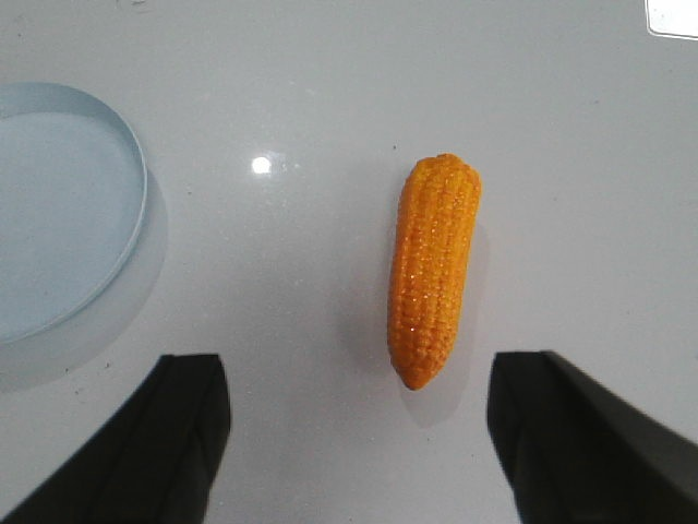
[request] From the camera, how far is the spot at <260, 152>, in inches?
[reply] approximately 14in
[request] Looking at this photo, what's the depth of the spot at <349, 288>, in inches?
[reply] approximately 13in
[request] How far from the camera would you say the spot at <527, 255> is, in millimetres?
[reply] approximately 334mm
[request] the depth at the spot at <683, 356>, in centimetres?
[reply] approximately 31cm
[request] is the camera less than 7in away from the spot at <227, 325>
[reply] no
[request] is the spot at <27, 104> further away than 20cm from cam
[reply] yes
